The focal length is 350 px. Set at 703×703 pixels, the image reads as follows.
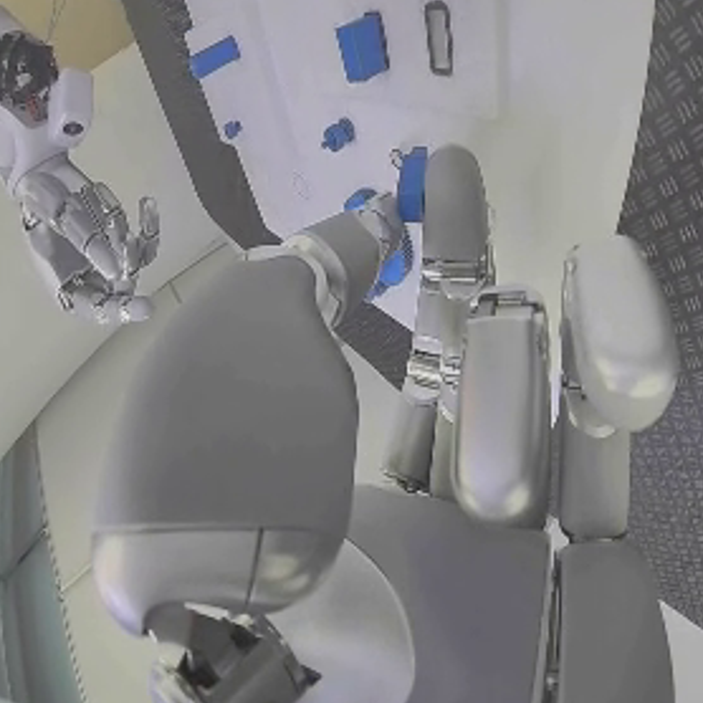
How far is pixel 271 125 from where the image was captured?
0.807 feet

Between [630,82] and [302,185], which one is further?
[302,185]

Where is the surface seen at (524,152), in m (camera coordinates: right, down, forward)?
(0.071, -0.064, 0.119)

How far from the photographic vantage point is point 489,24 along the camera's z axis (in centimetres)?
9.2

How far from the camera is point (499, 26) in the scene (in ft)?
0.300

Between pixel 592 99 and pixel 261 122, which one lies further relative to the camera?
pixel 261 122

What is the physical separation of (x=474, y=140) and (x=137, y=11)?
60.5cm

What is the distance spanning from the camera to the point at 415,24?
0.363 ft

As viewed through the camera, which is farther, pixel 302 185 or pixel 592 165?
pixel 302 185

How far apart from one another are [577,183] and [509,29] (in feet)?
0.178

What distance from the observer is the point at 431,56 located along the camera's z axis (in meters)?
0.114

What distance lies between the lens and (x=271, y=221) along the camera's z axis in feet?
1.203

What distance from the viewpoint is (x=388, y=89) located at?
0.144 meters

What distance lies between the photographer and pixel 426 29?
108 millimetres

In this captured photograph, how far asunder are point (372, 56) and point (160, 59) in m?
0.499

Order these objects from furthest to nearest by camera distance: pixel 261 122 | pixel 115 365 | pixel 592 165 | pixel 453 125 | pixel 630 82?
pixel 115 365
pixel 261 122
pixel 453 125
pixel 592 165
pixel 630 82

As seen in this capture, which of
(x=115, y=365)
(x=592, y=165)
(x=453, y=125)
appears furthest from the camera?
(x=115, y=365)

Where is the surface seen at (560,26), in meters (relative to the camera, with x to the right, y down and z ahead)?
(0.069, -0.084, 0.079)

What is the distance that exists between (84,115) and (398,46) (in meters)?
0.292

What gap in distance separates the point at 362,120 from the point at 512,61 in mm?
97

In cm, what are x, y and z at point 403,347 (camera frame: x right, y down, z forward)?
(4.9, -0.3, 32.4)

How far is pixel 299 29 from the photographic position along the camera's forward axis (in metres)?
0.167

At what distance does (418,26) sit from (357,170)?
3.94 inches
